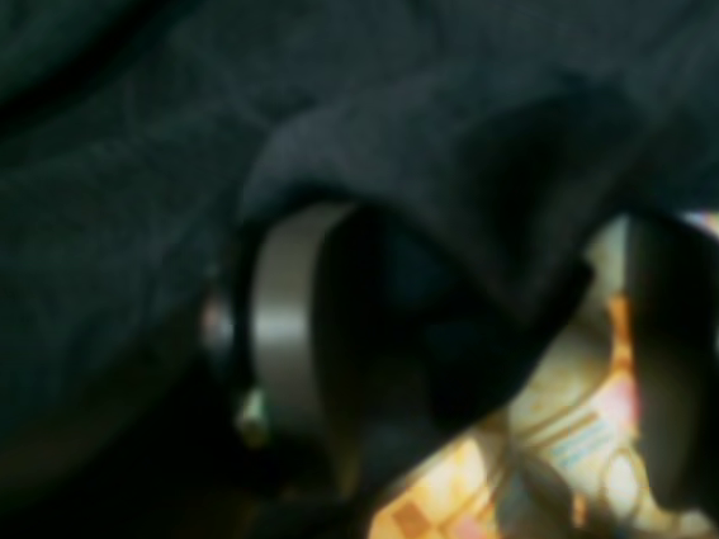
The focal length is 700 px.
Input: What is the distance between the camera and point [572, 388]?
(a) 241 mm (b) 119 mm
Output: b
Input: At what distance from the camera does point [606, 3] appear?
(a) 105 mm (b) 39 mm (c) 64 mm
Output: a
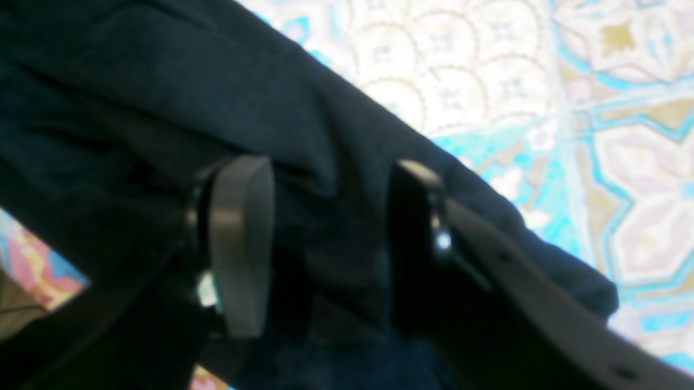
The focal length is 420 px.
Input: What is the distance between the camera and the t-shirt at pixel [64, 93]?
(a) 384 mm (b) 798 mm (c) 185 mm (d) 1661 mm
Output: c
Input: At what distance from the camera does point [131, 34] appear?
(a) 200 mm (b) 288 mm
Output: a
